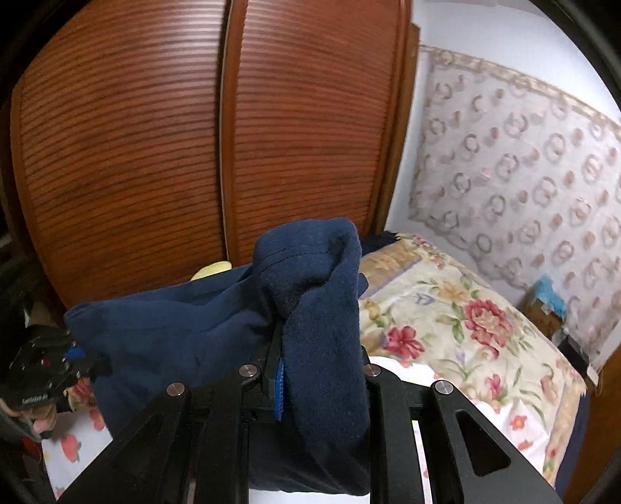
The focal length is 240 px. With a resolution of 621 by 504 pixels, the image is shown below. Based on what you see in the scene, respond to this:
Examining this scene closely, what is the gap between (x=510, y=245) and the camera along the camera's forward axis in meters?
1.239

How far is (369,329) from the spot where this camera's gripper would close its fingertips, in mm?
745

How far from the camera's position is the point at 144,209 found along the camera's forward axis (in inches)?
21.05

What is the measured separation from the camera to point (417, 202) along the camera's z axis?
1.799 m

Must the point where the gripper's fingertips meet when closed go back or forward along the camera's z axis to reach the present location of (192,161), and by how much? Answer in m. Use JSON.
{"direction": "forward", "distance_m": 0.424}

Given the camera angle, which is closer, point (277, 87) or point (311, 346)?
point (311, 346)

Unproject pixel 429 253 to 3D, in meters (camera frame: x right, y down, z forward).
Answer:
(0.693, -0.061, 1.262)

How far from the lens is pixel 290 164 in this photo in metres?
0.719

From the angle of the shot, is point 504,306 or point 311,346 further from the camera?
point 504,306

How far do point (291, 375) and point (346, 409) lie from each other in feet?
0.080

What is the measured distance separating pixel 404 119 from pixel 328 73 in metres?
0.465

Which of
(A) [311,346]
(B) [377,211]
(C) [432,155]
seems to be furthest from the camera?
(C) [432,155]

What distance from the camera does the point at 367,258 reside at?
1114 mm

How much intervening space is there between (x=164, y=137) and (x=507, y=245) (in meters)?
1.933

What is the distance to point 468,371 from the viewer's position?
68.5cm

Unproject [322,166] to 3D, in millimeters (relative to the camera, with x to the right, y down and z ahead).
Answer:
(48, -344, 801)

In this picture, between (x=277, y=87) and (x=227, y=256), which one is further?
(x=227, y=256)

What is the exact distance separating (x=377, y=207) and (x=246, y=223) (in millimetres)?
670

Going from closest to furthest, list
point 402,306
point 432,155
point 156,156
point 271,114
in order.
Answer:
point 156,156 → point 271,114 → point 402,306 → point 432,155

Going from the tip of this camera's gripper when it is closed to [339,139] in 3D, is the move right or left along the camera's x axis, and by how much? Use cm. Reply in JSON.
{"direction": "right", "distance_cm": 10.8}

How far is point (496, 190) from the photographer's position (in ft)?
4.017

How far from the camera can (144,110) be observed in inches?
15.40

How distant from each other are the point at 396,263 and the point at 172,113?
1.096 m

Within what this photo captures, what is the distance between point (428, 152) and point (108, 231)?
1990mm

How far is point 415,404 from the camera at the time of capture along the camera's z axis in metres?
0.067

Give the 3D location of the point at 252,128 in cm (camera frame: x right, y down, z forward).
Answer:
(-15.6, -37.3, 57.1)

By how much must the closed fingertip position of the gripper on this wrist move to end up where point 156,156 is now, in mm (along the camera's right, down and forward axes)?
(-395, -314, 353)
